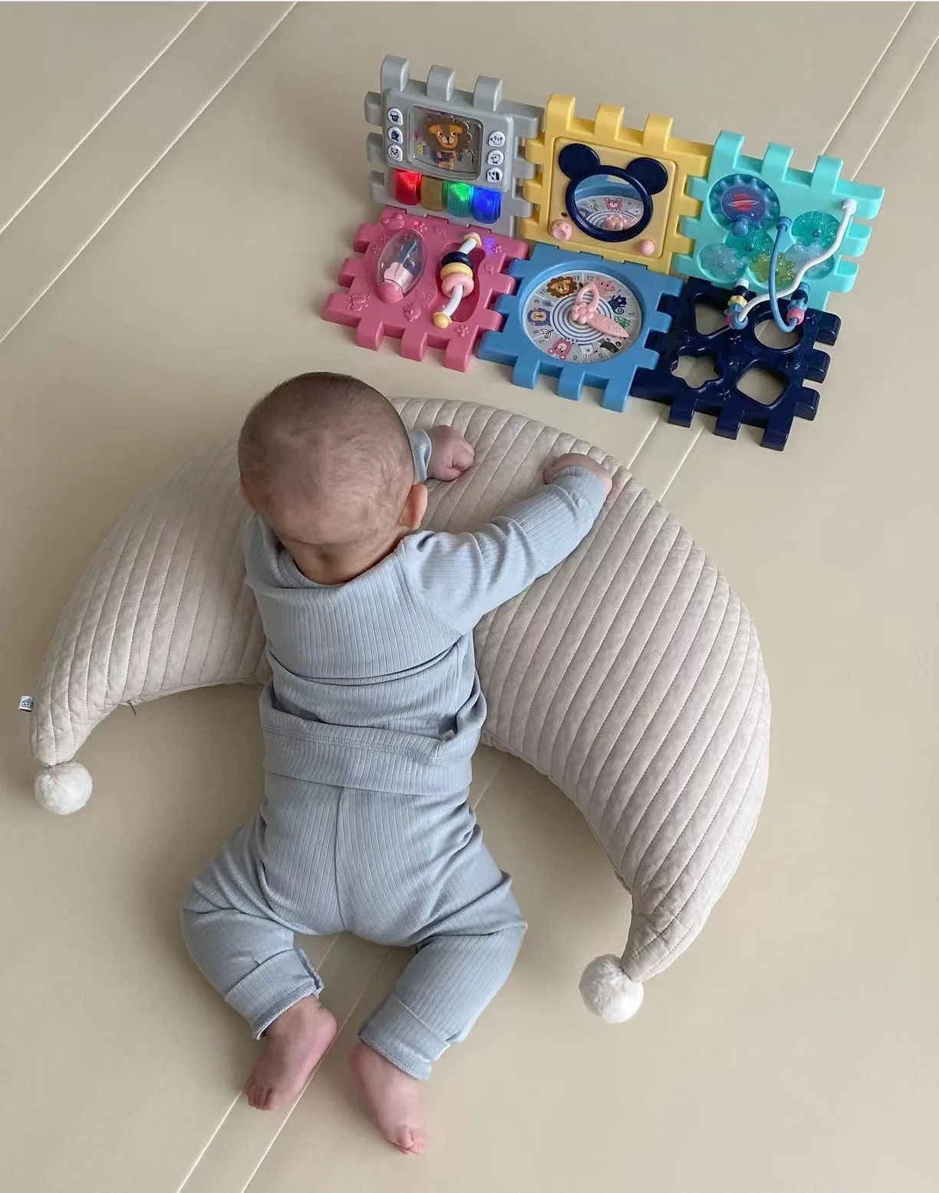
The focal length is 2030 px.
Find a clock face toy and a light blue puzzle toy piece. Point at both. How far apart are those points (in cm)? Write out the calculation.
Clock face toy: at (578, 327), depth ≈ 176.2 cm
Light blue puzzle toy piece: at (789, 204), depth ≈ 168.5 cm
Difference in the image plane ≈ 19.4 cm
Depth difference = 176.2 − 168.5 = 7.7 cm
Distance = √(difference in the image plane² + depth difference²) = √(19.4² + 7.7²) = 20.9 cm
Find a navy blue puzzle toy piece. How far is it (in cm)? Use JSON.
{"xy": [736, 367], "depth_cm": 172.6}
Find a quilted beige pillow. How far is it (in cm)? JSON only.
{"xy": [544, 662], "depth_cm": 150.5}
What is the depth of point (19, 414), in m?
1.74
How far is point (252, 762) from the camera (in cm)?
157.2
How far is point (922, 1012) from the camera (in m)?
1.47
